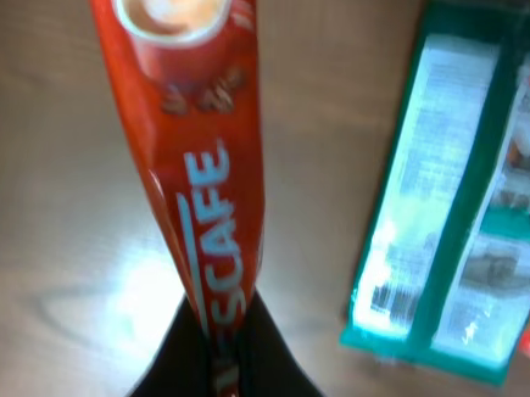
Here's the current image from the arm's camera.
(1) Suppose this picture is shown in a mirrored, selfie-style preview. Does the packet at pixel (502, 96) appear on the left or right side of the barcode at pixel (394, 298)?
(A) left (B) right
Solution: A
(2) For the packet at pixel (502, 96) to have a larger x coordinate than the barcode, which way must the x-axis increase across the image: right or left?
(A) right (B) left
Solution: A
